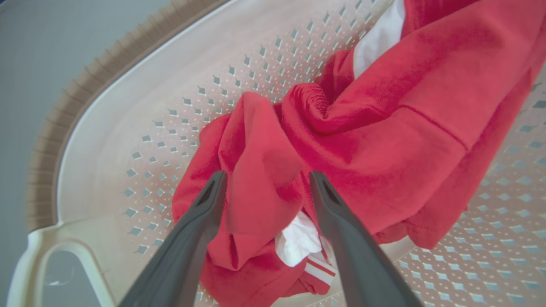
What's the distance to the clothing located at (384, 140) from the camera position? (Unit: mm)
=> Around 109 millimeters.
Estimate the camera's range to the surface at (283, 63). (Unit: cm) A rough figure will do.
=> 17 centimeters, roughly.
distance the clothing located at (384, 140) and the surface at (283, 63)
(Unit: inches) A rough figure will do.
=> Close to 4 inches.
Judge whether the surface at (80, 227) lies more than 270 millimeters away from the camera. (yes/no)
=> No.
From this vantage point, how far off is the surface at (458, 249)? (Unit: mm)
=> Its depth is about 167 millimeters.
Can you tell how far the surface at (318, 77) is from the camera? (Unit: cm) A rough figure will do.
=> Roughly 20 centimeters from the viewpoint.
